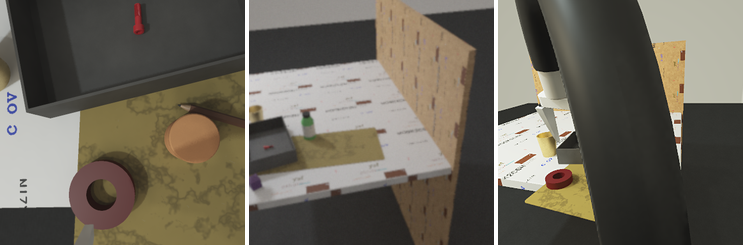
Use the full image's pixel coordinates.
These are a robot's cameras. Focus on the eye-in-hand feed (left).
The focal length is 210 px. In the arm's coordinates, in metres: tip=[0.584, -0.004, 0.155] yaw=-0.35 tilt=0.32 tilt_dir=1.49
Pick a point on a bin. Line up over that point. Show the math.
Bin: at (117, 55)
Where the gripper would land: (158, 185)
Error right in the picture ≈ -0.042 m
Error up in the picture ≈ 0.150 m
Picture right, in the arm's axes = (cos(yaw), sin(yaw)) = (cos(-0.35), sin(-0.35)) = (0.939, -0.343)
Picture up, in the arm's axes = (-sin(yaw), cos(yaw)) = (0.343, 0.939)
Move = error right × picture right + error up × picture up = -0.042 × (0.939, -0.343) + 0.150 × (0.343, 0.939) = (0.012, 0.155) m
Target = tip + move = (0.584, -0.004) + (0.012, 0.155) = (0.596, 0.151) m
Length of the move = √(0.012² + 0.155²) = 0.155 m
Lined up before moving (within 0.02 m)? 0.155 ≥ 0.02, so no
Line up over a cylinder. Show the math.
Cylinder: at (192, 138)
Where the gripper would land: (158, 185)
Error right in the picture ≈ 0.029 m
Error up in the picture ≈ 0.051 m
Picture right, in the arm's axes = (cos(yaw), sin(yaw)) = (cos(-0.35), sin(-0.35)) = (0.939, -0.343)
Picture up, in the arm's axes = (-sin(yaw), cos(yaw)) = (0.343, 0.939)
Move = error right × picture right + error up × picture up = 0.029 × (0.939, -0.343) + 0.051 × (0.343, 0.939) = (0.045, 0.038) m
Target = tip + move = (0.584, -0.004) + (0.045, 0.038) = (0.629, 0.034) m
Length of the move = √(0.045² + 0.038²) = 0.059 m
Lined up before moving (within 0.02 m)? 0.059 ≥ 0.02, so no
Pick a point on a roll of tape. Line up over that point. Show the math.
Roll of tape: at (97, 210)
Where the gripper would land: (158, 185)
Error right in the picture ≈ -0.064 m
Error up in the picture ≈ -0.021 m
Picture right, in the arm's axes = (cos(yaw), sin(yaw)) = (cos(-0.35), sin(-0.35)) = (0.939, -0.343)
Picture up, in the arm's axes = (-sin(yaw), cos(yaw)) = (0.343, 0.939)
Move = error right × picture right + error up × picture up = -0.064 × (0.939, -0.343) + (-0.021) × (0.343, 0.939) = (-0.067, 0.002) m
Target = tip + move = (0.584, -0.004) + (-0.067, 0.002) = (0.517, -0.002) m
Length of the move = √((-0.067)² + 0.002²) = 0.067 m
Lined up before moving (within 0.02 m)? 0.067 ≥ 0.02, so no
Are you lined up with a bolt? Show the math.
Bolt: at (138, 20)
Where the gripper would land: (158, 185)
Error right in the picture ≈ -0.016 m
Error up in the picture ≈ 0.186 m
Picture right, in the arm's axes = (cos(yaw), sin(yaw)) = (cos(-0.35), sin(-0.35)) = (0.939, -0.343)
Picture up, in the arm's axes = (-sin(yaw), cos(yaw)) = (0.343, 0.939)
Move = error right × picture right + error up × picture up = -0.016 × (0.939, -0.343) + 0.186 × (0.343, 0.939) = (0.049, 0.180) m
Target = tip + move = (0.584, -0.004) + (0.049, 0.180) = (0.633, 0.176) m
Length of the move = √(0.049² + 0.180²) = 0.187 m
Lined up (within 0.02 m)? 0.187 ≥ 0.02, so no
